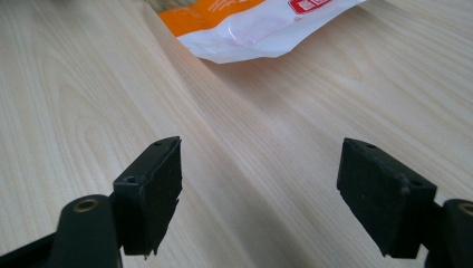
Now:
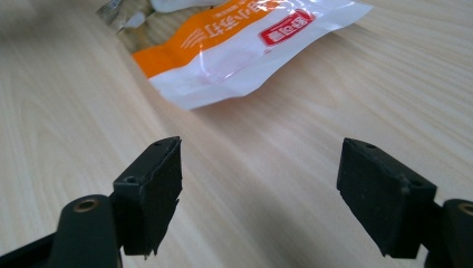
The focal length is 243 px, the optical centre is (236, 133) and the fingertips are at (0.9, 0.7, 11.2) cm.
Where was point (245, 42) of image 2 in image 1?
[275, 9]
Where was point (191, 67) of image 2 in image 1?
[219, 30]
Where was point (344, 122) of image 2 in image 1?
[369, 94]
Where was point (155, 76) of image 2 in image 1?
[183, 35]
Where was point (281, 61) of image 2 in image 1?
[313, 27]
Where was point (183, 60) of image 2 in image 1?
[211, 23]
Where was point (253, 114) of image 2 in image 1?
[279, 81]
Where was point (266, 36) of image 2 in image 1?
[296, 4]
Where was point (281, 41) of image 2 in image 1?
[311, 10]
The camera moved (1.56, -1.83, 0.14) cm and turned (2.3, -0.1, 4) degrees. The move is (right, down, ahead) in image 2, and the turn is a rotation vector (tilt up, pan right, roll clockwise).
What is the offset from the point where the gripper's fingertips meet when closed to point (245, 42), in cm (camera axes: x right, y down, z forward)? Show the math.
Same point in image 1: (275, 9)
Lens distortion: small
Without the rotation = (275, 9) rotated by (-2.3, 0.1, -4) degrees = (266, 19)
Parallax in y = 19 − 42 = -23 px
Pixels from centre = 19 − 133 = -114 px
Depth = (focal length × move down − pixels from centre × move ahead) ÷ parallax = (243 × (-1.83) − (-114) × 0.14) ÷ (-23) = (-444.69 − (-15.96)) ÷ (-23) = -428.73 ÷ (-23) = 18.6 cm
Right of the camera = (x − centre x) × depth ÷ focal length = (245 − 236) × 18.6 ÷ 243 = 0.7 cm
Down from the camera = (y − centre y) × depth ÷ focal length = (42 − 133) × 18.6 ÷ 243 = -7.0 cm
Offset = (right, down, depth) − fingertips = (0.7, -7.0, 18.6) − (0.9, 0.7, 11.2) = (-0.2, -7.7, 7.4) cm
Would the fingertips close on that exact spot? no
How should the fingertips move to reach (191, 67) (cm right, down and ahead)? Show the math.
Same point in image 1: (219, 30)
Lens distortion: small
Without the rotation = (219, 30) rotated by (-2.3, 0.1, -4) degrees = (213, 43)
Parallax in y = 43 − 67 = -24 px
Pixels from centre = 43 − 133 = -90 px
Depth = (focal length × move down − pixels from centre × move ahead) ÷ parallax = (243 × (-1.83) − (-90) × 0.14) ÷ (-24) = (-444.69 − (-12.6)) ÷ (-24) = -432.09 ÷ (-24) = 18.0 cm
Right of the camera = (x − centre x) × depth ÷ focal length = (191 − 236) × 18.0 ÷ 243 = -3.3 cm
Down from the camera = (y − centre y) × depth ÷ focal length = (67 − 133) × 18.0 ÷ 243 = -4.9 cm
Offset = (right, down, depth) − fingertips = (-3.3, -4.9, 18.0) − (0.9, 0.7, 11.2) = (-4.2, -5.6, 6.8) cm
Would the fingertips close on that exact spot? no
